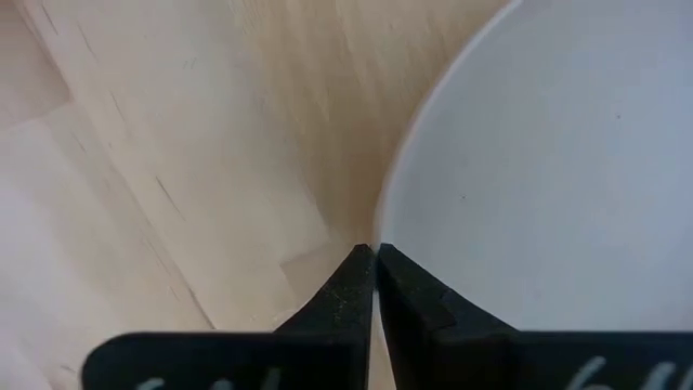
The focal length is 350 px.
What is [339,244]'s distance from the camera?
170 millimetres

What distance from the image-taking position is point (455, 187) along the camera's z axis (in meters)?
0.13

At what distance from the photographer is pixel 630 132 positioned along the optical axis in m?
0.14

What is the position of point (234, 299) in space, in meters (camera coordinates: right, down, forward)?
(-0.055, 0.051, 0.175)

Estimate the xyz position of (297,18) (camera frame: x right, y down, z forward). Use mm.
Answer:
(-19, -73, 142)

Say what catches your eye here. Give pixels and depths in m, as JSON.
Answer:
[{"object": "grey plate", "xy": [541, 163], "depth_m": 0.137}]

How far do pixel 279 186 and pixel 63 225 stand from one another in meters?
0.10

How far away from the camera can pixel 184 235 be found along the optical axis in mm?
164

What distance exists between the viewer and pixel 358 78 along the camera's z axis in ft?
0.49

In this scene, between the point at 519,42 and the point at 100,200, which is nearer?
the point at 519,42

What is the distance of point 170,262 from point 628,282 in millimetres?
213

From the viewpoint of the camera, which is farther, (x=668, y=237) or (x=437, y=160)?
(x=668, y=237)

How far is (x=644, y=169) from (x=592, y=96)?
4.1 centimetres

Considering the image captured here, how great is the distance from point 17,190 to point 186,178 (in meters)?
0.07

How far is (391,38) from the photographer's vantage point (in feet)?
0.48

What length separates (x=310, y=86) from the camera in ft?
0.49

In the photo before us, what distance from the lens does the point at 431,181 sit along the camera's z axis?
0.13m

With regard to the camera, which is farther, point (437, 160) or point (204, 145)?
point (204, 145)
